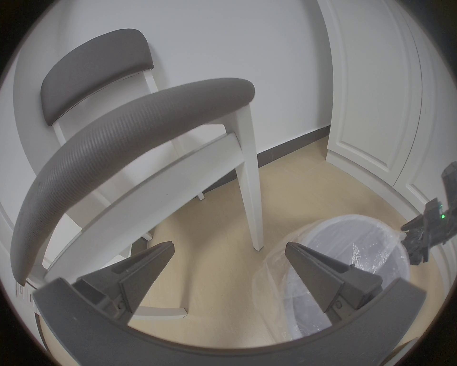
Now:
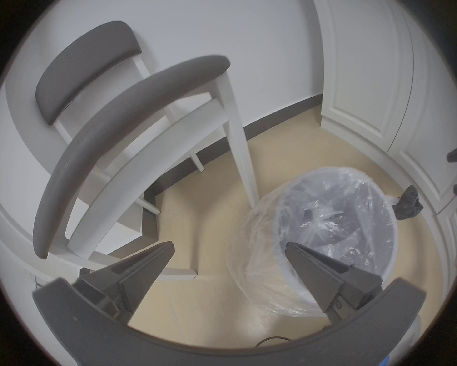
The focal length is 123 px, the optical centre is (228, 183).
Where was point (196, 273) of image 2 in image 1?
[186, 312]
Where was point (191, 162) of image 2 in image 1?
hidden
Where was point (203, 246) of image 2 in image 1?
[196, 284]
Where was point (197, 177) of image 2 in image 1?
[196, 206]
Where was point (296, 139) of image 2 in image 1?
[302, 173]
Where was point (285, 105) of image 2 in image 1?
[291, 137]
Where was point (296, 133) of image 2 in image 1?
[301, 166]
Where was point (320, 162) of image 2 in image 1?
[326, 198]
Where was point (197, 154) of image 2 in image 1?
hidden
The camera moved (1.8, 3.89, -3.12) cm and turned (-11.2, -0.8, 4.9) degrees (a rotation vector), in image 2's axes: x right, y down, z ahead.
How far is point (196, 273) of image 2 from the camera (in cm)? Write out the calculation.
Same point in image 1: (186, 312)
Lens distortion: too large to triangulate
Estimated depth: about 36.4 cm
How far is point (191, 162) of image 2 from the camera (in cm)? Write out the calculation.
Same point in image 1: hidden, so can't triangulate
Estimated depth: about 64.2 cm
